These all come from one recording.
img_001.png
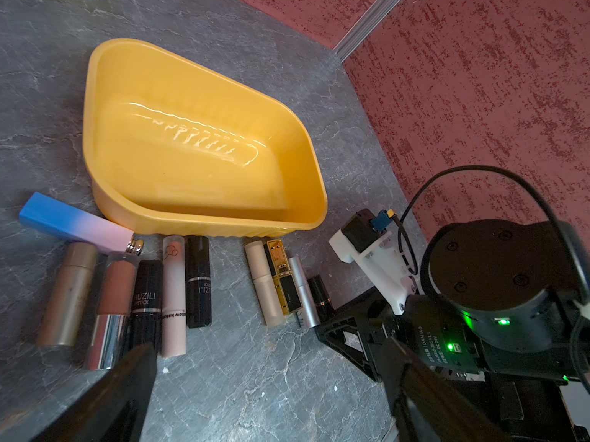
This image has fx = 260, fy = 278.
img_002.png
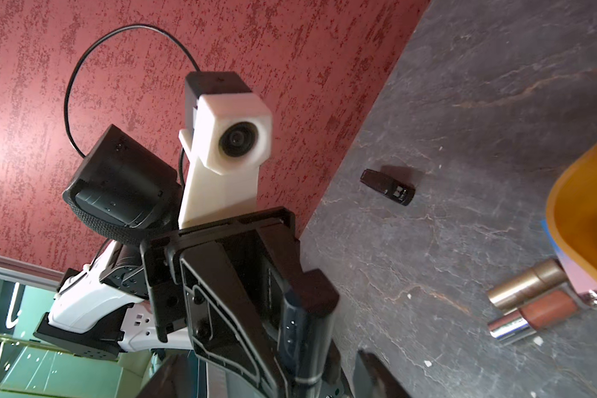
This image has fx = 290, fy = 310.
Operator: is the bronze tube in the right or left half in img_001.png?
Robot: left
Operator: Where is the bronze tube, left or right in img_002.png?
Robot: right
